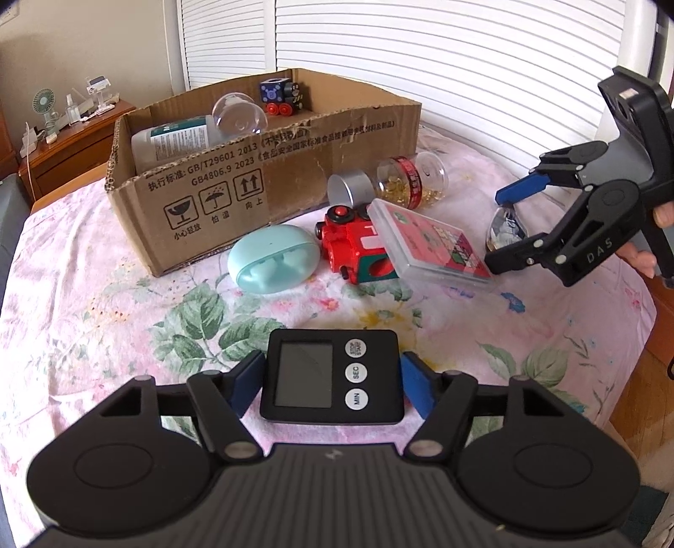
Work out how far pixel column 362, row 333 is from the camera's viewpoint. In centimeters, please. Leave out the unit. 16
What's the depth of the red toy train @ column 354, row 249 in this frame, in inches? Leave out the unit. 7
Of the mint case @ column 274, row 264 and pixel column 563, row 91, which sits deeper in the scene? pixel column 563, row 91
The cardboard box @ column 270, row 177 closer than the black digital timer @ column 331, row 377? No
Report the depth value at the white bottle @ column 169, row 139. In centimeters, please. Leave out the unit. 24
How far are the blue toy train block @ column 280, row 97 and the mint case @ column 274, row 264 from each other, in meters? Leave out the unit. 0.29
